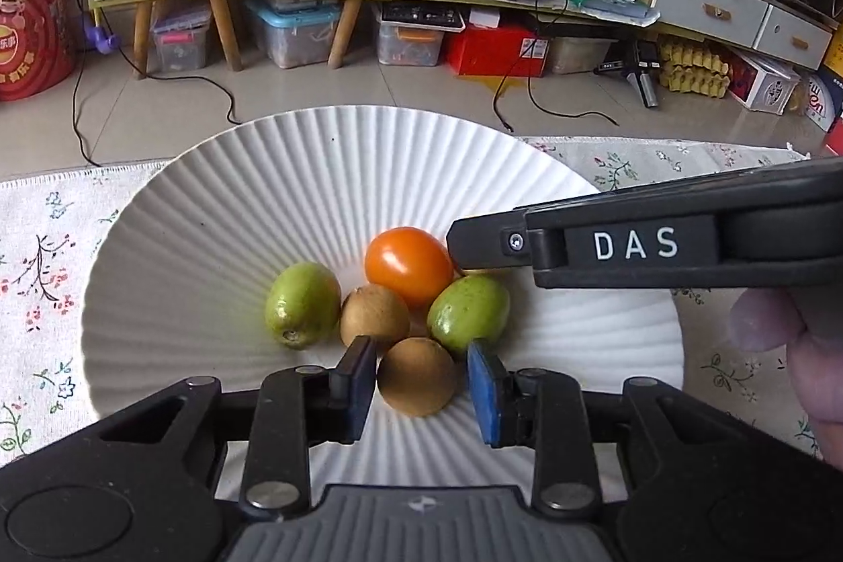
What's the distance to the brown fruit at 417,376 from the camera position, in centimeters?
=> 15.2 cm
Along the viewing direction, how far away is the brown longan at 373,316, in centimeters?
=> 16.5 cm
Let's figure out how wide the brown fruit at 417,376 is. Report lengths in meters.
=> 0.027 m
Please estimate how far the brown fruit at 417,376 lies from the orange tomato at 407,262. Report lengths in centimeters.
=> 4.6 cm
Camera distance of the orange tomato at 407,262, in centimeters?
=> 18.2 cm
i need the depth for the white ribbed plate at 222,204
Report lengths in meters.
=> 0.192 m
